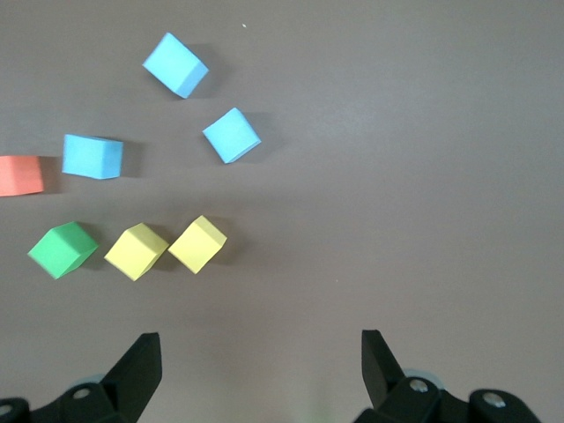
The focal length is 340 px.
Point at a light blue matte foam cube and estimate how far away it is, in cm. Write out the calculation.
Location: (171, 62)
Edges: (162, 82), (189, 50)
Span in the image = sqrt((189 - 162)^2 + (82 - 50)^2) = 42 px
True span: about 6.0 cm
Depth = focal length * true span / span in the image = 340 * 6.0 / 42 = 48.6 cm
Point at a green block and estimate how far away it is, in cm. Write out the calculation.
Location: (65, 247)
Edges: (46, 233), (79, 265)
Span in the image = sqrt((79 - 46)^2 + (265 - 233)^2) = 46 px
True span: about 7.2 cm
Depth = focal length * true span / span in the image = 340 * 7.2 / 46 = 53.2 cm
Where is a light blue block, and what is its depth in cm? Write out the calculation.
Location: (232, 136)
Edges: (219, 119), (244, 153)
Span in the image = sqrt((244 - 219)^2 + (153 - 119)^2) = 42 px
True span: about 6.3 cm
Depth = focal length * true span / span in the image = 340 * 6.3 / 42 = 51.0 cm
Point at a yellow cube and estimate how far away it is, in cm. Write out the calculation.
Location: (137, 248)
Edges: (120, 270), (152, 231)
Span in the image = sqrt((152 - 120)^2 + (270 - 231)^2) = 50 px
True span: about 8.1 cm
Depth = focal length * true span / span in the image = 340 * 8.1 / 50 = 55.1 cm
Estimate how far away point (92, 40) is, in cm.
54.8
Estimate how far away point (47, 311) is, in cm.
63.0
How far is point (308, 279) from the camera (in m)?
0.611
